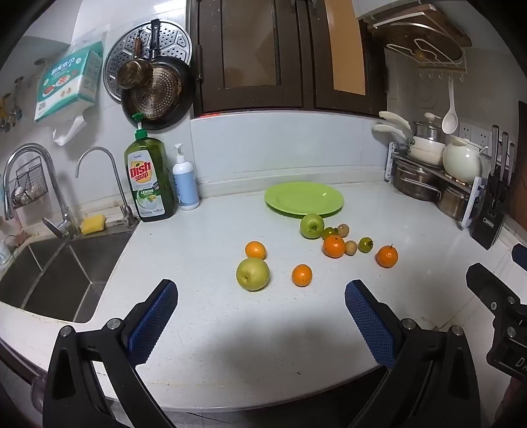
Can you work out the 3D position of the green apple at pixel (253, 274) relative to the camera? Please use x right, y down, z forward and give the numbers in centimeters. (-1.1, 7.1, 28.0)
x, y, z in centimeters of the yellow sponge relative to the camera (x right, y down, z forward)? (-55.1, -0.1, 50.2)
